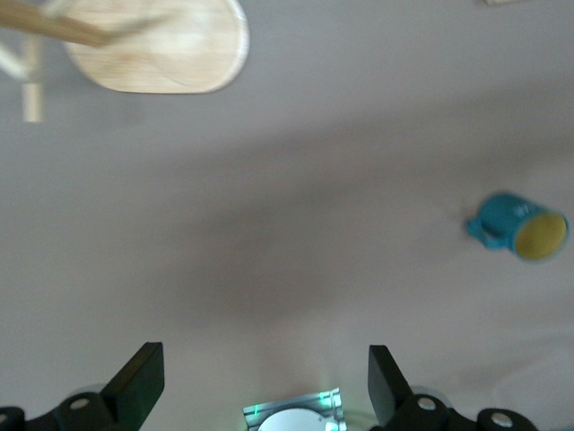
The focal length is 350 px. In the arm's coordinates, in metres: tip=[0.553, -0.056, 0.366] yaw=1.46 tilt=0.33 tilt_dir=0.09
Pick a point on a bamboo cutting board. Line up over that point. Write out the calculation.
Bamboo cutting board: pixel (168, 45)
Spot straight below the gripper: (264, 161)
Error right in the picture ≈ -0.112 m
Error up in the picture ≈ 0.154 m
Picture right, in the arm's axes = (cos(yaw), sin(yaw)) = (cos(1.46), sin(1.46)) = (0.111, 0.994)
Picture up, in the arm's axes = (-sin(yaw), cos(yaw)) = (-0.994, 0.111)
Move = error right * picture right + error up * picture up = -0.112 * (0.111, 0.994) + 0.154 * (-0.994, 0.111) = (-0.166, -0.094) m
Goal = tip + move = (0.553, -0.056) + (-0.166, -0.094) = (0.387, -0.150) m
Length of the move = sqrt((-0.166)^2 + (-0.094)^2) = 0.191 m
Lined up before moving (within 0.02 m)? 0.191 >= 0.02, so no
